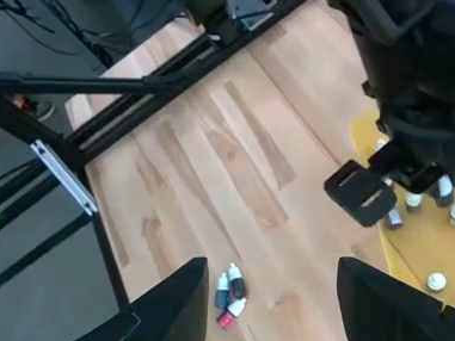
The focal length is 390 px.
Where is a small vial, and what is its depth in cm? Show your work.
Location: (226, 320)
Opposite edges: (220, 326), (244, 298)
Size in pixels = √((244 − 220)² + (326 − 298)²) = 37 px
Actual size ≈ 4.8 cm
Depth = focal length × actual size / size in pixels = 390 × 4.8 / 37 = 50.6 cm
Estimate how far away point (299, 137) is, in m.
0.583
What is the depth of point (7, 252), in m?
1.976
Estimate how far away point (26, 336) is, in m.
1.722
